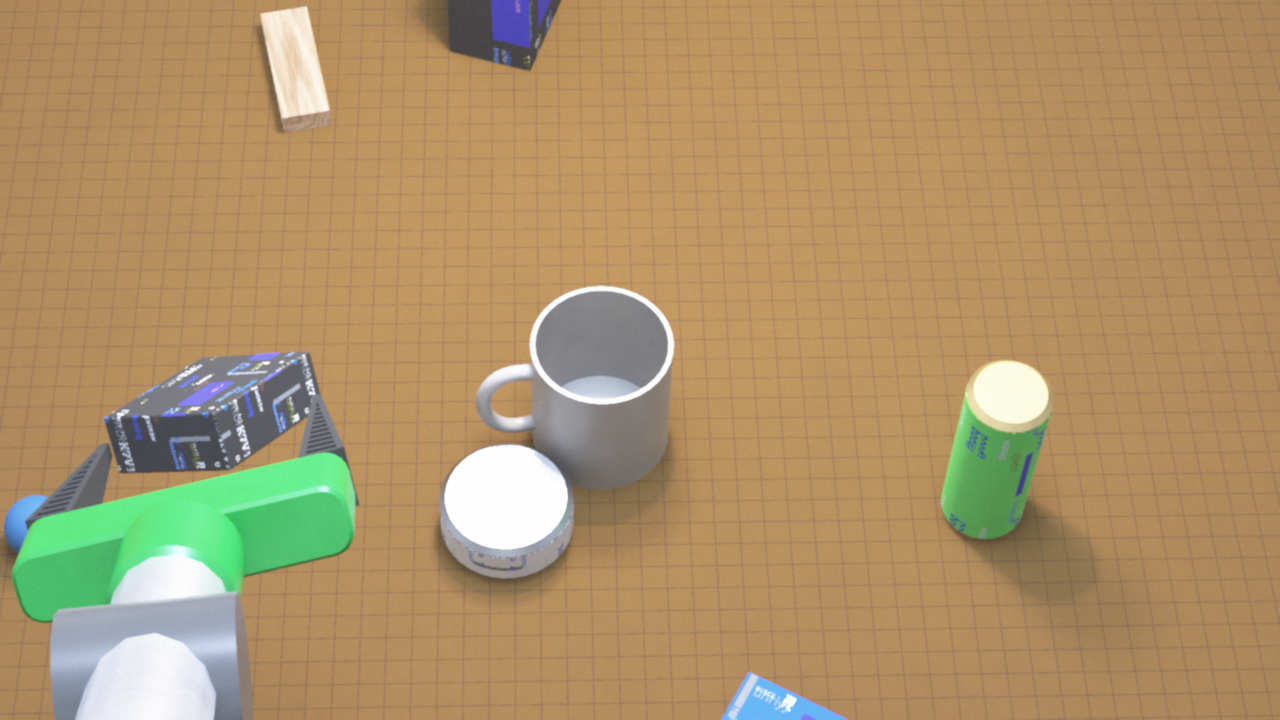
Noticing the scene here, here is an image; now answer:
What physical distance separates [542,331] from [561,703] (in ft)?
0.774

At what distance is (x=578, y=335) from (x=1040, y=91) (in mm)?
431

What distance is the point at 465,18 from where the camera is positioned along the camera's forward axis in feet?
5.866

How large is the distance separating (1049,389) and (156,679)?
2.651 feet

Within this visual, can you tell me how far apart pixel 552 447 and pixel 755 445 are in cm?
13.9

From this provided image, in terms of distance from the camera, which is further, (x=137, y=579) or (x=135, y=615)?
(x=137, y=579)

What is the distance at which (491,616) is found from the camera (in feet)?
5.097

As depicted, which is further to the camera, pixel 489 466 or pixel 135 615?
pixel 489 466

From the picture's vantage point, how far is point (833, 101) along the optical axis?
180.5cm

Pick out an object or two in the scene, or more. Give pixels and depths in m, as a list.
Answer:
- can [506,510]: 1.557 m
- block [295,70]: 1.787 m

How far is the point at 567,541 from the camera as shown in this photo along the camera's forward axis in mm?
1576

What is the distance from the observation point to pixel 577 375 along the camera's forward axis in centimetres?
165.0

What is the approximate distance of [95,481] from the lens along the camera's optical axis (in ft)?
3.687

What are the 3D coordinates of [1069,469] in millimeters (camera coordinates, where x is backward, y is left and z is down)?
(-1626, -283, 72)

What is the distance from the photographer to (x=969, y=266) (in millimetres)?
1721

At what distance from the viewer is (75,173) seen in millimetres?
1750

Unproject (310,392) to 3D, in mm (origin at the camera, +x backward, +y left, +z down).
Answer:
(-1214, 162, 16)

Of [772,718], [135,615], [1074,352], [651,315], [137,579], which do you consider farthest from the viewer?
[1074,352]
